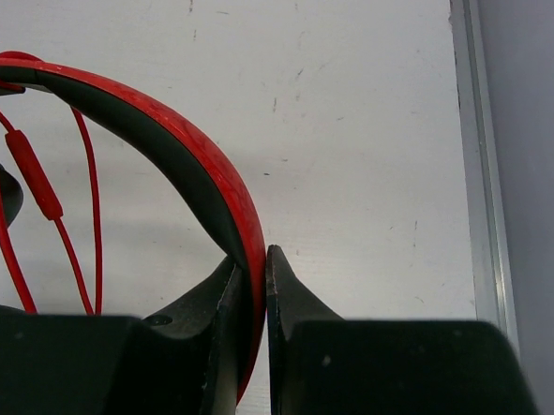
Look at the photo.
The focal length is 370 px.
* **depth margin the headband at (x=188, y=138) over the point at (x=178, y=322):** 0.037m
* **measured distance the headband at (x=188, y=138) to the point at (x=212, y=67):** 0.261m
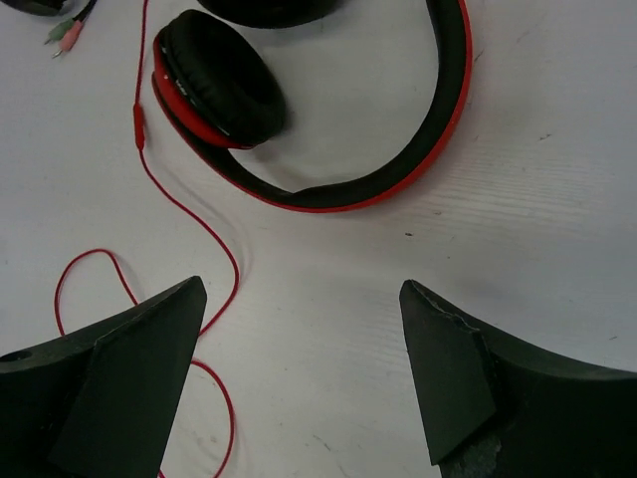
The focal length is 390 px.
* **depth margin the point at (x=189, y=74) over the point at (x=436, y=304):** 0.085m
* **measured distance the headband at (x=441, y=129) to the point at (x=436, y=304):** 0.115m
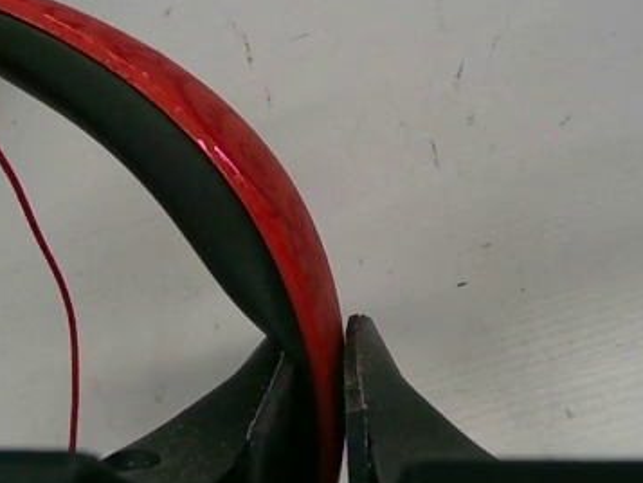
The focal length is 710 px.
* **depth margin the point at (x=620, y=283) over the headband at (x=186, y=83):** 0.181m
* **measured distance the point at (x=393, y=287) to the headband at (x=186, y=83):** 0.231m
